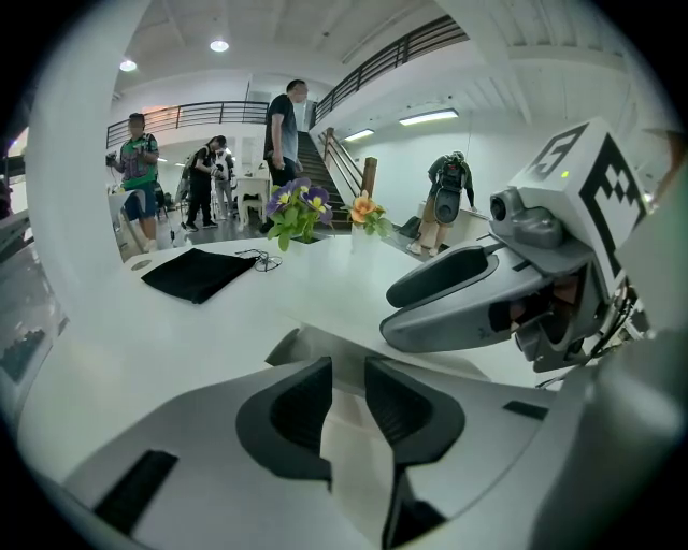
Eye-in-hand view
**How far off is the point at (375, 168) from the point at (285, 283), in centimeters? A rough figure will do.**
Approx. 278 centimeters

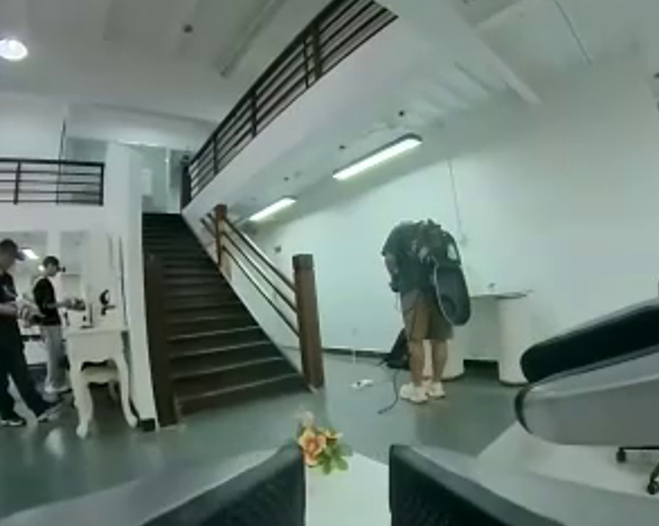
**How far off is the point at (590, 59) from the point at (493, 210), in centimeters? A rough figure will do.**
Approx. 155 centimeters

